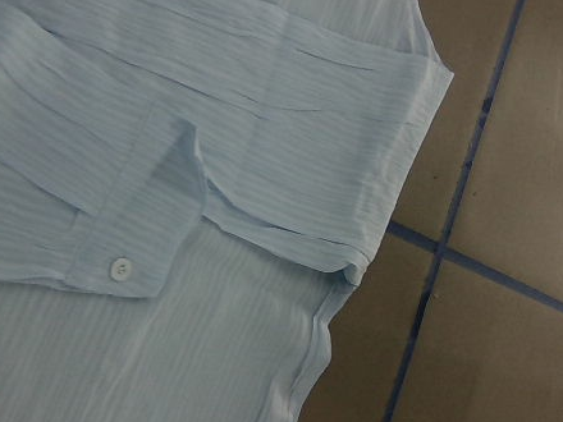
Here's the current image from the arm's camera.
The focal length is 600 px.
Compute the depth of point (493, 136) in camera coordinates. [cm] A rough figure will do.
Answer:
52 cm
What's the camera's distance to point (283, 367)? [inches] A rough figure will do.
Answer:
16 in
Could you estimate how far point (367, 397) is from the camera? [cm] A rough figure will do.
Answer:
47 cm
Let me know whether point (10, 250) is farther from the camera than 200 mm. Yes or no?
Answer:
yes
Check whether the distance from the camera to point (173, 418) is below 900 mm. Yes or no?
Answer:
yes
